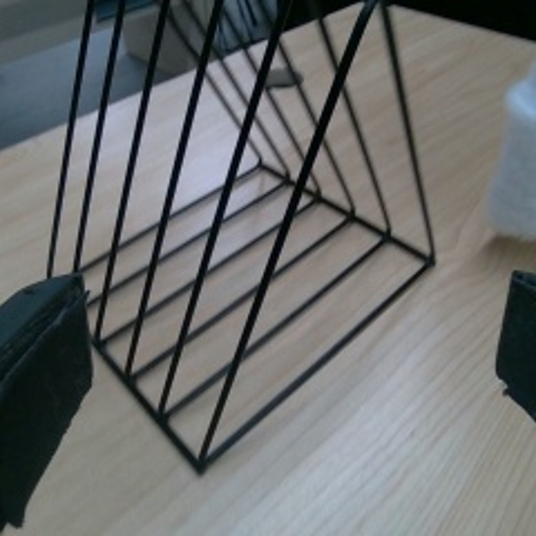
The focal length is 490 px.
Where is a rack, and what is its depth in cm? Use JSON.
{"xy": [242, 275], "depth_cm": 31.0}
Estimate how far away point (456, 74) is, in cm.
48.7
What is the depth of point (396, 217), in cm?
34.1
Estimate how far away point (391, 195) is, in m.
0.36
